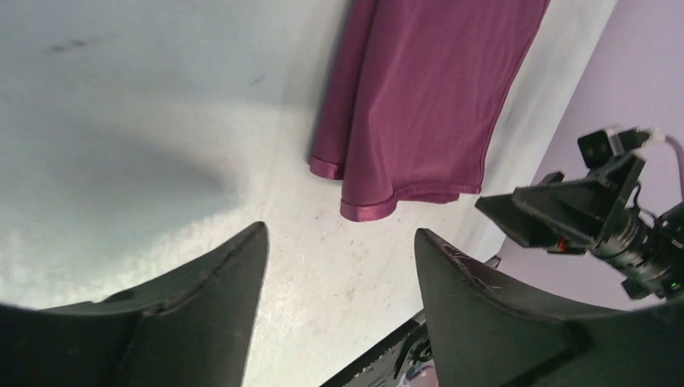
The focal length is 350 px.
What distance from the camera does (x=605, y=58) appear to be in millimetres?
615

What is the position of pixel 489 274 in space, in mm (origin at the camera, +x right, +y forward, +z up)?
(39, 93, -21)

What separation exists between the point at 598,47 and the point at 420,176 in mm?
590

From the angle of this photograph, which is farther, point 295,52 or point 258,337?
point 258,337

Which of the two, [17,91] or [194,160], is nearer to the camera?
[17,91]

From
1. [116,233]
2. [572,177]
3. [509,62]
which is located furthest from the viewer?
[572,177]

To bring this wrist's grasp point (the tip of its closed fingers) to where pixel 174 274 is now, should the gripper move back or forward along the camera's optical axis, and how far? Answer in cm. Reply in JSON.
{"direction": "back", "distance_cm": 5.7}

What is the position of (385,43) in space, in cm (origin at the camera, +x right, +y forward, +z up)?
(2.0, 16.3, 7.2)

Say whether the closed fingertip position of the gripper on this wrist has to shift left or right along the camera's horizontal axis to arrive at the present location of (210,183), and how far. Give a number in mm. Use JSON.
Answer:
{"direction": "left", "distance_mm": 53}

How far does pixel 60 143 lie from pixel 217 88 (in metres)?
0.051

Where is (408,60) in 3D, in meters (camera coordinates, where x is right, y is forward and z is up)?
(0.037, 0.199, 0.078)

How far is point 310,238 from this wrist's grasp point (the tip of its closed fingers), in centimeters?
6.1

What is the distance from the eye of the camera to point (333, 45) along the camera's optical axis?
0.158m

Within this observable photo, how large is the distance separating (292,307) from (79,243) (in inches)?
5.41

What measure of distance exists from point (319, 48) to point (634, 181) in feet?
1.086

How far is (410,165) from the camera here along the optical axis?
0.825 ft

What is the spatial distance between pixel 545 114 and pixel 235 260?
55.4cm

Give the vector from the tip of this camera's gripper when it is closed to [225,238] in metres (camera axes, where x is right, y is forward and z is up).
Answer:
(-0.053, 0.009, -0.002)

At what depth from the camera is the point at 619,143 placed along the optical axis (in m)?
0.368

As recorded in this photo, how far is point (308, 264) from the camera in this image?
0.716 ft

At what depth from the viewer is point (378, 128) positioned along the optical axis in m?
0.180

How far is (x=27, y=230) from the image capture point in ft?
0.331

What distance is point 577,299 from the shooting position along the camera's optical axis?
2.260 feet

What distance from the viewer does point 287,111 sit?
15.4 centimetres

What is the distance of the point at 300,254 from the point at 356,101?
0.095 metres

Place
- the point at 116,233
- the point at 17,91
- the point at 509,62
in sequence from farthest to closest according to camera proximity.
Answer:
the point at 509,62, the point at 116,233, the point at 17,91

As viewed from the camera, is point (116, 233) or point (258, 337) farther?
point (258, 337)
